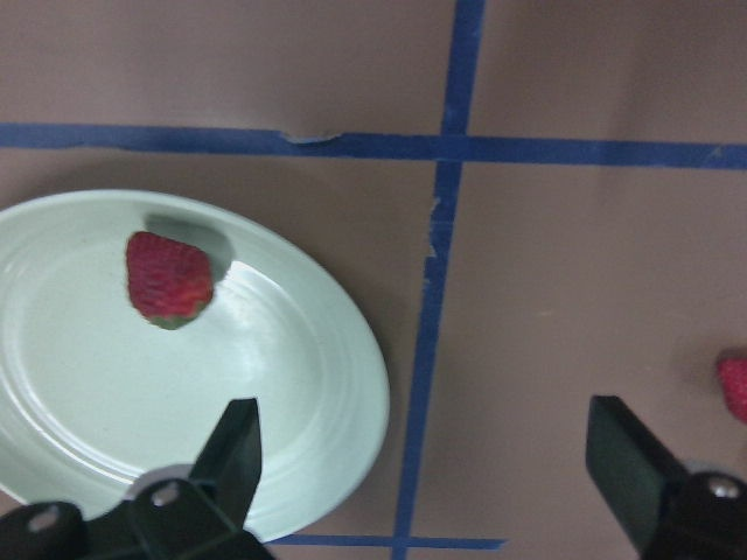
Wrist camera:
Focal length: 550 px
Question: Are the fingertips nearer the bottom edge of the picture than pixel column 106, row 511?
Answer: No.

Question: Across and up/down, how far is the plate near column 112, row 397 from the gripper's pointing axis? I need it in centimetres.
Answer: It's 13.9cm to the left and 3.6cm down in the gripper's frame.

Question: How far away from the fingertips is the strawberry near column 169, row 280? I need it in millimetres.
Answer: About 102mm straight-line.

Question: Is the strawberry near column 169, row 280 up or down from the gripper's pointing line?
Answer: Move the gripper up.

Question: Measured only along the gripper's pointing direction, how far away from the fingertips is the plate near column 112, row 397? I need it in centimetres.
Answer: Around 8.6cm to go.

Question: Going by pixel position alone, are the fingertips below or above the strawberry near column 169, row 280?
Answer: The fingertips appear below the strawberry near column 169, row 280 in the picture.

